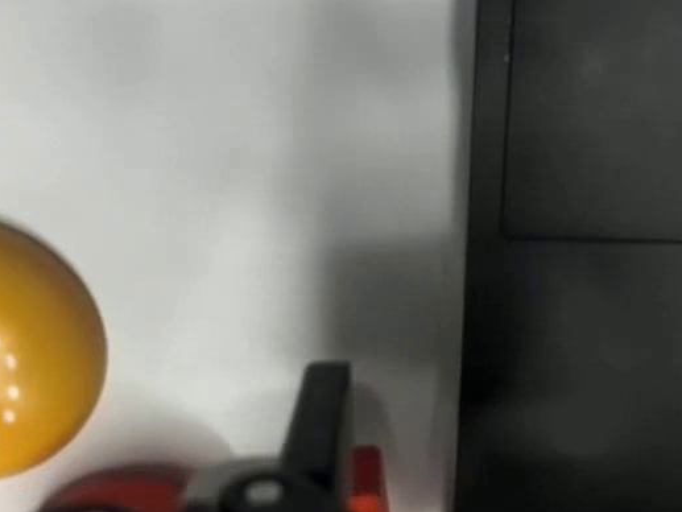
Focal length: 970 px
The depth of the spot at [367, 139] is 24.5 centimetres.
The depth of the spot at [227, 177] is 24.8 centimetres.
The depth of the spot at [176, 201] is 25.0 centimetres.
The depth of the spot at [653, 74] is 23.2 centimetres.
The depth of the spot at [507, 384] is 25.1 centimetres.
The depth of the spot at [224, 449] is 26.6 centimetres.
